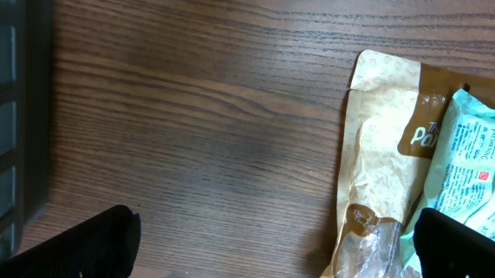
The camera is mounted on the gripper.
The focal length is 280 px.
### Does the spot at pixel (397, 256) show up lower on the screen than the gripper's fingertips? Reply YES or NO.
YES.

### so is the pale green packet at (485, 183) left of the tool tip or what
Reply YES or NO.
NO.

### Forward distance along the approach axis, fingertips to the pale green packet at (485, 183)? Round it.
3 inches.

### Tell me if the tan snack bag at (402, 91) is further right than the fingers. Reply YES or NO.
YES.

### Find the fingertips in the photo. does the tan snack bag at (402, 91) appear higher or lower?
Higher.

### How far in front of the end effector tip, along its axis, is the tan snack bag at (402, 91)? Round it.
4 inches.

